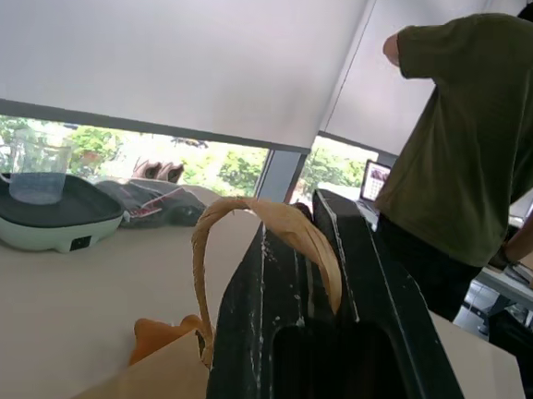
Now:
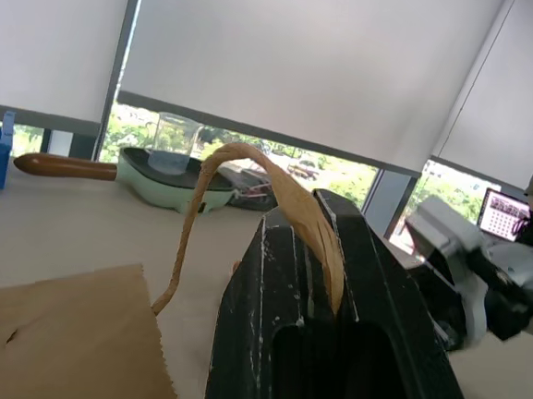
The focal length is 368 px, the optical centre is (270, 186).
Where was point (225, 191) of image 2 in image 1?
[115, 218]
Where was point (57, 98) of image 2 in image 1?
out of view
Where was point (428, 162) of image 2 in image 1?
[316, 138]
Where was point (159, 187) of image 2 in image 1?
[29, 230]
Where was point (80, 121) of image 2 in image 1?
out of view
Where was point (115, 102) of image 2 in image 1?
out of view
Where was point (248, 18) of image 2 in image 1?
[118, 1]
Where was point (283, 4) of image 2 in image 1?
out of view
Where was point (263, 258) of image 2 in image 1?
on the gripper
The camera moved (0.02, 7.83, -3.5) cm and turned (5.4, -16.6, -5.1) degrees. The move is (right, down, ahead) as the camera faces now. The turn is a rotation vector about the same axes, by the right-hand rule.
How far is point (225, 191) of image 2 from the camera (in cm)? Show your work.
Same point in image 1: (115, 218)
Lens distortion: small
Without the rotation = (115, 218) rotated by (-5.4, 16.6, 5.1) degrees = (225, 241)
Disparity in y = 241 − 191 = 50 px
Pixels from centre = 241 − 186 = 55 px
Depth = (focal length × move down − pixels from centre × move ahead) ÷ disparity = (368 × 7.83 − 55 × (-3.5)) ÷ 50 = (2881.44 − (-192.5)) ÷ 50 = 3073.94 ÷ 50 = 61.5 cm
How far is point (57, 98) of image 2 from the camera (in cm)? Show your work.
Same point in image 1: out of view, so can't triangulate
Estimated depth ≈ 71.4 cm
